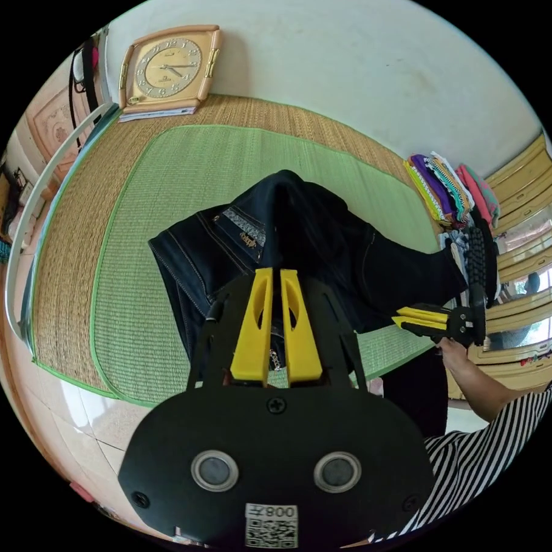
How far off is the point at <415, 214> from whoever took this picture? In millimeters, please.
480 millimeters

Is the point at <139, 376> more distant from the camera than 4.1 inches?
yes

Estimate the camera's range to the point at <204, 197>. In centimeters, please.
27.8 centimeters

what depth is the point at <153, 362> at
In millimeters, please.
192 millimeters

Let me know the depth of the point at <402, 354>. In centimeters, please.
30.9 centimeters

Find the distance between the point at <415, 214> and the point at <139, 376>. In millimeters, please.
864 millimeters

